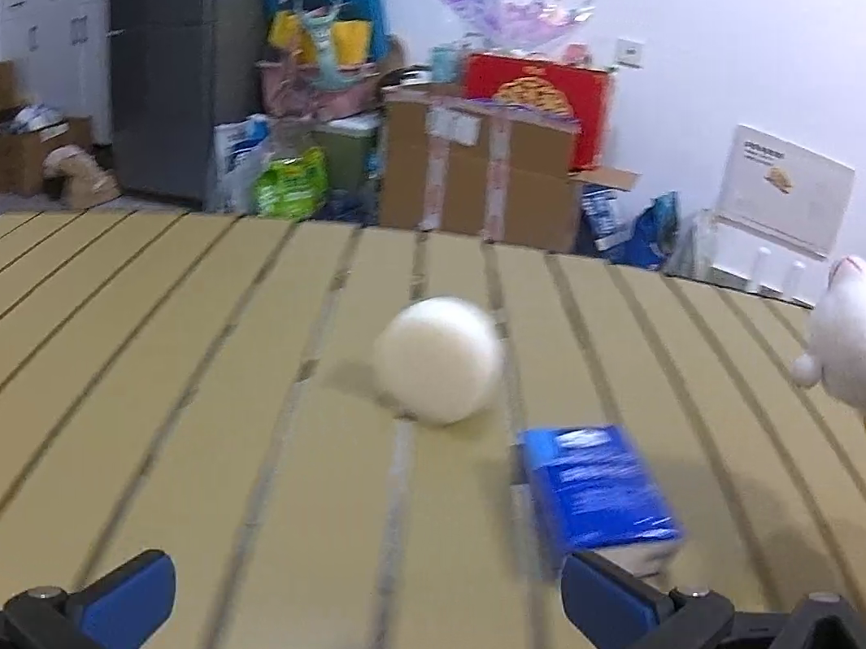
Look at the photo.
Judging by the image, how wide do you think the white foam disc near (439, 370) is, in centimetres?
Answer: 7.0cm
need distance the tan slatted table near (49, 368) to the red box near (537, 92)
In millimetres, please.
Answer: 1506mm
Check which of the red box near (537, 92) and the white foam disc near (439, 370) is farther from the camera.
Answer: the red box
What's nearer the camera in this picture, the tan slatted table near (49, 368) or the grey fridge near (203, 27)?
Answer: the tan slatted table
